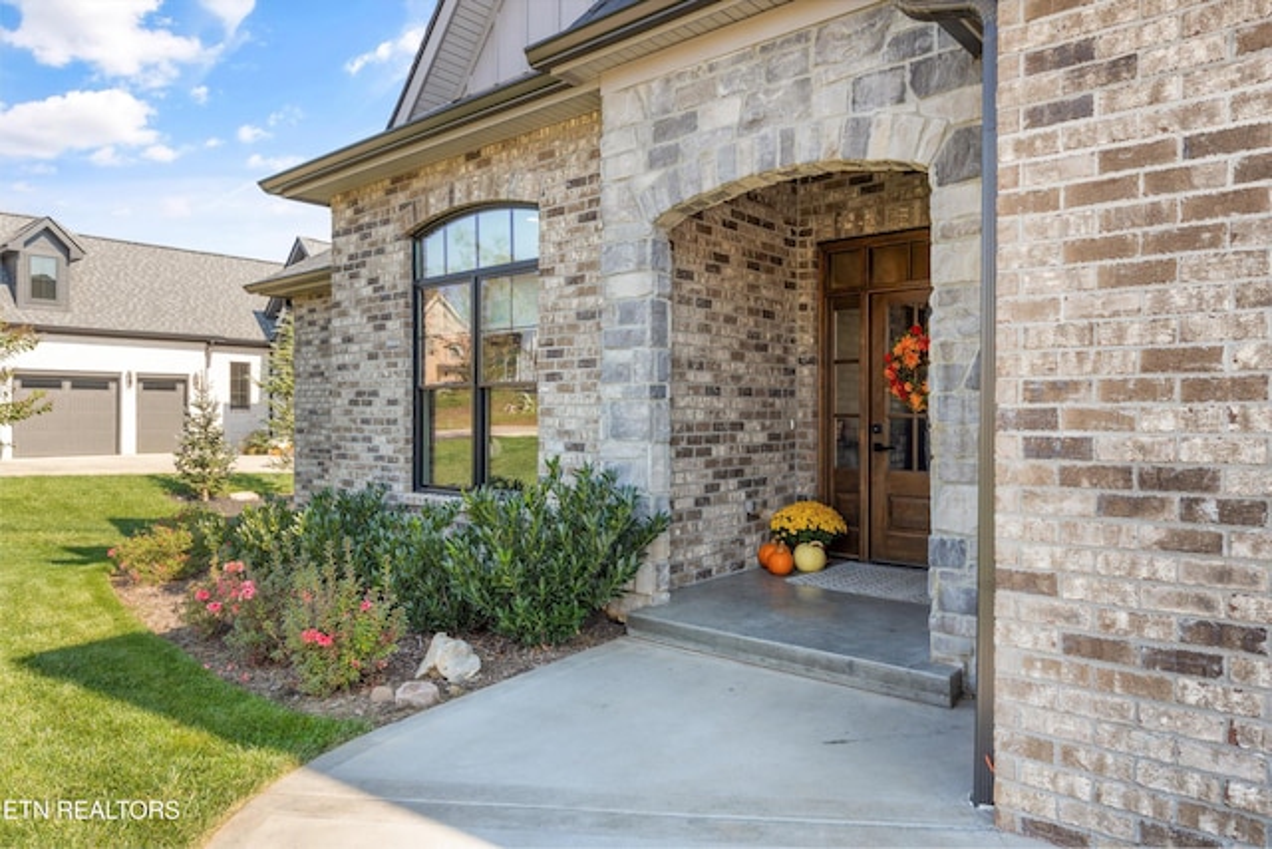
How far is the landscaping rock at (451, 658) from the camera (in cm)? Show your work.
Edge pixels: (415, 671), (480, 671)
Real span ~ 36.3 cm
Span in pixels = 480 - 415 = 65 px
Focal length ~ 790 px
Distance = focal length * real span / span in pixels = 790 * 36.3 / 65 = 441.2 cm
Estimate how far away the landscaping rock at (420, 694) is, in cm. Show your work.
Edge pixels: (394, 694), (441, 694)
Real span ~ 23.9 cm
Span in pixels = 441 - 394 = 47 px
Distance = focal length * real span / span in pixels = 790 * 23.9 / 47 = 401.7 cm
